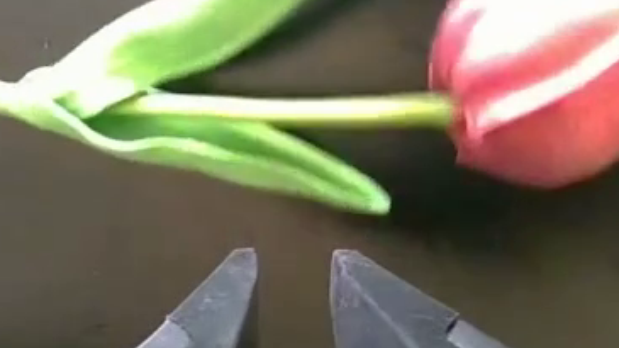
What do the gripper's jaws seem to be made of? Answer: Hard grey plastic or metal
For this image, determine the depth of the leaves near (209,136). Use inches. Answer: 4.8
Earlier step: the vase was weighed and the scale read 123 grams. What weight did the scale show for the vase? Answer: The scale showed 123 grams for the vase.
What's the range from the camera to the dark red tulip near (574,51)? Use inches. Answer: 3.4
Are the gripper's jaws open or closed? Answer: The gripper's jaws are open.
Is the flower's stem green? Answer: Yes, it is light green.
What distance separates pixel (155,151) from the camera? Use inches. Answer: 4.9
